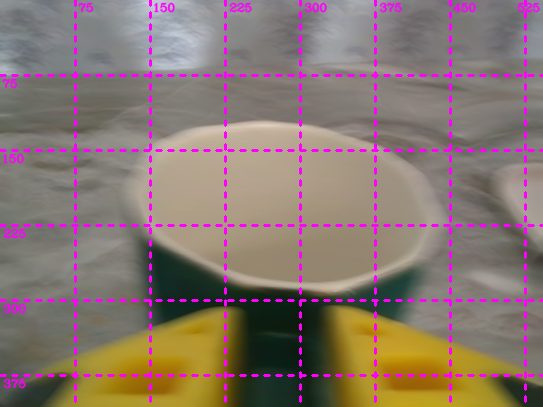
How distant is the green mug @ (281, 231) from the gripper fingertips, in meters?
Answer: Approx. 0.073 meters.
